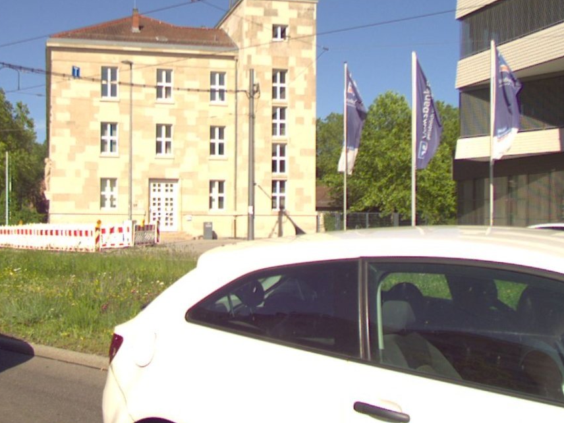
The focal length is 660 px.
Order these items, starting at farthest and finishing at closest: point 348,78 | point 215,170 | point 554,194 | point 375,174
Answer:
point 375,174 → point 215,170 → point 554,194 → point 348,78

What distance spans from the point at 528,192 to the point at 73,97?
26421 millimetres

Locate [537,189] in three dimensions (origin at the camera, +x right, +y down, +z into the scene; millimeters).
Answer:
(12655, -1098, 36304)

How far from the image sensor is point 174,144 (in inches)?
1667

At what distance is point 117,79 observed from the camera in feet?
135

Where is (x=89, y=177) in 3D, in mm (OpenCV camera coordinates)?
(-12147, -2110, 40329)

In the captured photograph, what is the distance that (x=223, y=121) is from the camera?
43.5 meters

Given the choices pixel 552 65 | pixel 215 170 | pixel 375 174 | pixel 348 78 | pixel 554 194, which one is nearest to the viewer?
pixel 348 78

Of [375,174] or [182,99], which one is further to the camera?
[375,174]

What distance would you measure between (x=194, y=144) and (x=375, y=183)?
1278 inches

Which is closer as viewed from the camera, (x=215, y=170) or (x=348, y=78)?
(x=348, y=78)

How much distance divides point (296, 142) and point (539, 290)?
135ft

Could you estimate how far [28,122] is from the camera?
216 ft

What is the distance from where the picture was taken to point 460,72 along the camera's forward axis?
1464 inches

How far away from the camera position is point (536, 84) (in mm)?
34685

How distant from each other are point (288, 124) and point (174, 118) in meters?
7.42

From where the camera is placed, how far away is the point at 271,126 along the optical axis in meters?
43.1

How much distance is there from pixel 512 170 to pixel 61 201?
25.8m

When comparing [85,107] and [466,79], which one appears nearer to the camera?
[466,79]

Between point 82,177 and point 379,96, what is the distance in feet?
134

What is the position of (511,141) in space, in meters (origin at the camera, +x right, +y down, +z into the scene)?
(6.89, -2.10, 21.96)

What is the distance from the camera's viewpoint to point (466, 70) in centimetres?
3686

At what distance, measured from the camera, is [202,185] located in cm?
4294
